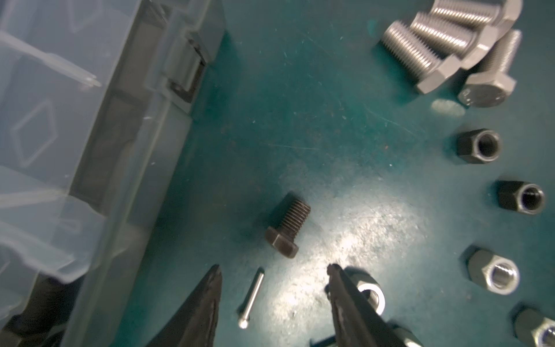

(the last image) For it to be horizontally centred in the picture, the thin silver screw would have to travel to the left.
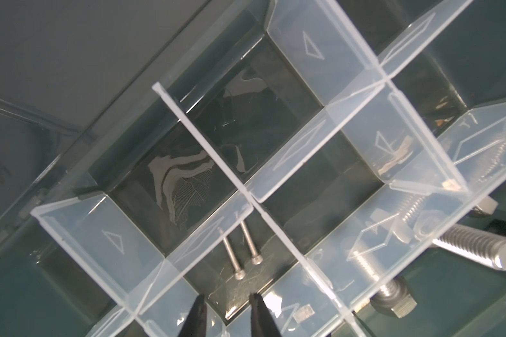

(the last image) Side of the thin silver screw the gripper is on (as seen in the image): left
